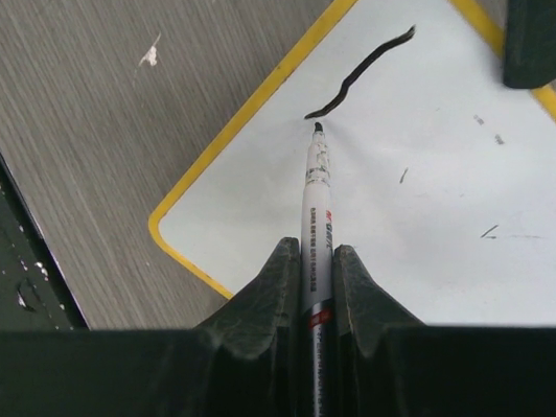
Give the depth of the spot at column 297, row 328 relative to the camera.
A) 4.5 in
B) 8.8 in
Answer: A
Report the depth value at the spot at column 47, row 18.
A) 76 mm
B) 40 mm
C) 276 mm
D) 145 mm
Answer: C
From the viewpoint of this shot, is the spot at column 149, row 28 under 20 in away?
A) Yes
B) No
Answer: A
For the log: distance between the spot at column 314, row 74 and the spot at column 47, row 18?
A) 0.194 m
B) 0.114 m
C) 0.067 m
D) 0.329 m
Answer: A
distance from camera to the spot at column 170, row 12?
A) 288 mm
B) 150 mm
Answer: A
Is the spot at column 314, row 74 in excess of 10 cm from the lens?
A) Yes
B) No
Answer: A
